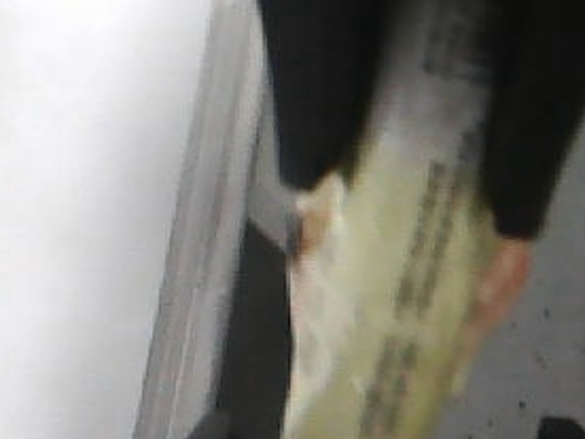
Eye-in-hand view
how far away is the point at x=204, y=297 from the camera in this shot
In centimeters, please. ~27.8 cm.
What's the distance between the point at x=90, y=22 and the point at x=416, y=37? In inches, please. ~7.3 in.
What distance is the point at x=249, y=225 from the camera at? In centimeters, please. ~28.6 cm.
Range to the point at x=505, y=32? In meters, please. ~0.094 m.
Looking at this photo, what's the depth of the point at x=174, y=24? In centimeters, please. ~28.5 cm.
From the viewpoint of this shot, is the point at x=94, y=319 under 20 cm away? No.
